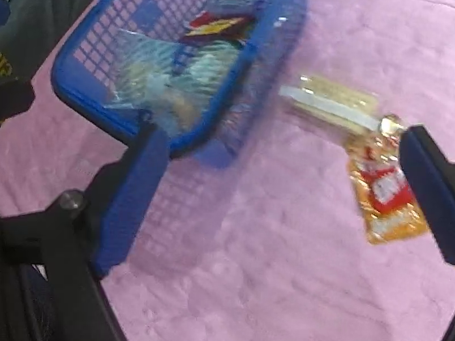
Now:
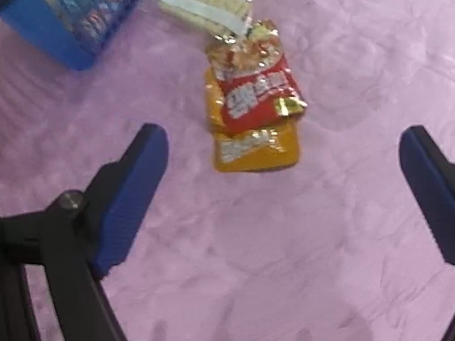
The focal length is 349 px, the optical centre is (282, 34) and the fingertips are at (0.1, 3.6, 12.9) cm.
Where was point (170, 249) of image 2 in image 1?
[335, 308]
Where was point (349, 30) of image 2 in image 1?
out of view
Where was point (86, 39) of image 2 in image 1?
[231, 144]
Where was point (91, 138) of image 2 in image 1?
[250, 232]
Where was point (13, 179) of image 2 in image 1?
[165, 272]
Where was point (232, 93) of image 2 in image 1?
[377, 183]
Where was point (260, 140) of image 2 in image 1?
[403, 218]
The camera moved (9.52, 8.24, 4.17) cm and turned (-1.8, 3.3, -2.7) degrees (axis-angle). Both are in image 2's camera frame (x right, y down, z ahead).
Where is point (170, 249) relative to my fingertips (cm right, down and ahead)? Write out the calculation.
Match in image 1: (335, 308)
Lens distortion: too large to triangulate
Estimated depth ≈ 18.9 cm
Right of the camera ≈ -7.4 cm
Down from the camera ≈ 14.2 cm
Offset = (right, down, depth) - fingertips = (-7.4, 14.2, 18.9) - (0.1, 3.6, 12.9) = (-7.5, 10.6, 6.0) cm
Would the fingertips close on that exact spot? no
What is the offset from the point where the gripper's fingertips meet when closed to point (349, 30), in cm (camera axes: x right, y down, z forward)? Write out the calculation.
Match in image 1: out of view, so can't triangulate
Estimated depth ≈ 27.6 cm
Right of the camera = (x - centre x) * depth / focal length = (349 - 282) * 27.6 / 349 = 5.3 cm
Down from the camera = (y - centre y) * depth / focal length = (30 - 34) * 27.6 / 349 = -0.3 cm
Offset = (right, down, depth) - fingertips = (5.3, -0.3, 27.6) - (0.1, 3.6, 12.9) = (5.2, -3.9, 14.7) cm
Would the fingertips close on that exact spot? no
